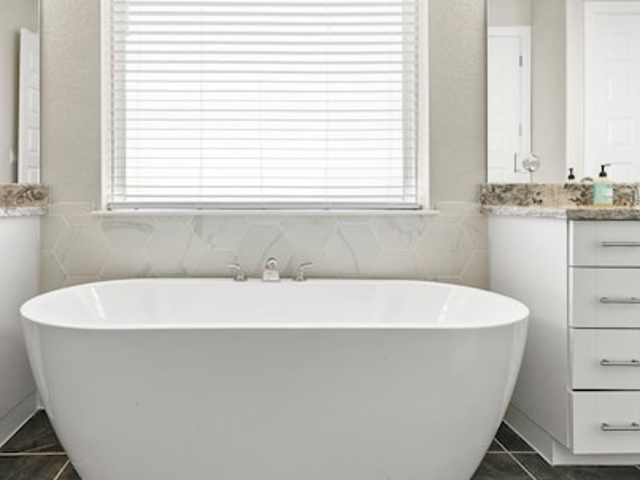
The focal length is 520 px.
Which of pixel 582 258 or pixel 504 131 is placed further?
pixel 504 131

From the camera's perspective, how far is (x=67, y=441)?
139 cm

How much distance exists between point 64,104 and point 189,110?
0.55 m

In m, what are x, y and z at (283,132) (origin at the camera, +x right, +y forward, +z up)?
(-0.17, 2.36, 0.49)

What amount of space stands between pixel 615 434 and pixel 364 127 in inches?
58.1

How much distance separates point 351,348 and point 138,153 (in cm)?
147

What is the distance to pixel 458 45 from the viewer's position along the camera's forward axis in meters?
2.35

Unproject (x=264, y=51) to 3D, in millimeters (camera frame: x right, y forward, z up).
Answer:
(-256, 2324, 858)

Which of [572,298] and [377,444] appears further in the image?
[572,298]

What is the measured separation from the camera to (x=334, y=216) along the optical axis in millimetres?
2319

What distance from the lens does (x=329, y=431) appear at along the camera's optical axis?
1.39 m

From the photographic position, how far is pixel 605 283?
73.0 inches

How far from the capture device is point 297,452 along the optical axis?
1401mm

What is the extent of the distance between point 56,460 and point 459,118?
6.95 ft

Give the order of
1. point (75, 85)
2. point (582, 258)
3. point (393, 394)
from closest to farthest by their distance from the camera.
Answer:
point (393, 394), point (582, 258), point (75, 85)

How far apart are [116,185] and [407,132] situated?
1.36 metres

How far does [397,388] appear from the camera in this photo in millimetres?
1388

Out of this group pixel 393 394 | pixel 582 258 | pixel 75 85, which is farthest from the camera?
pixel 75 85

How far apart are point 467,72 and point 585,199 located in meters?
0.74

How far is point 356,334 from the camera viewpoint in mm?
1353

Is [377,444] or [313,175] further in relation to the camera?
[313,175]

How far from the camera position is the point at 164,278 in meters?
2.18

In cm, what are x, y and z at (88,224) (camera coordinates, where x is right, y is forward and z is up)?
(-102, 220, 7)
